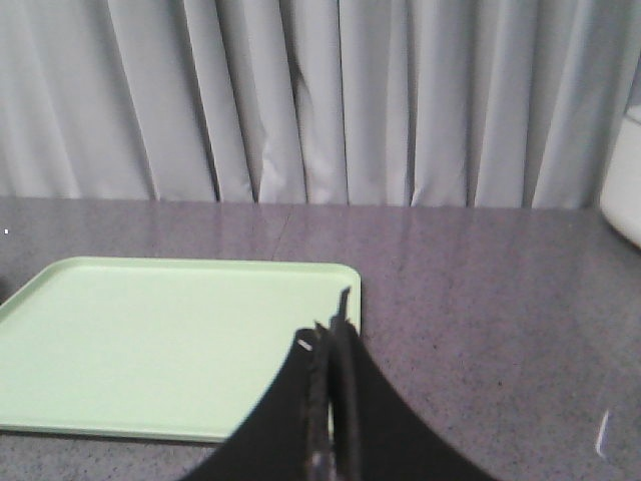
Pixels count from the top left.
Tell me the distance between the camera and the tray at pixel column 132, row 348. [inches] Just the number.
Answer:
18.2
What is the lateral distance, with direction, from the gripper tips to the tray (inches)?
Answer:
left by 7.0
